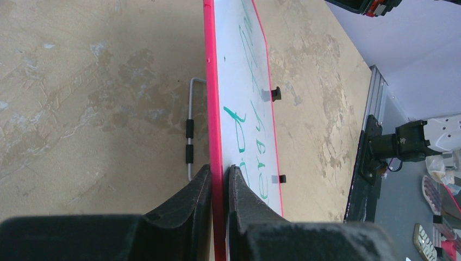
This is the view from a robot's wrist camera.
- Please report the distance between the lens and the board @ [241, 110]. [centimeters] No need to be exact.
= 19
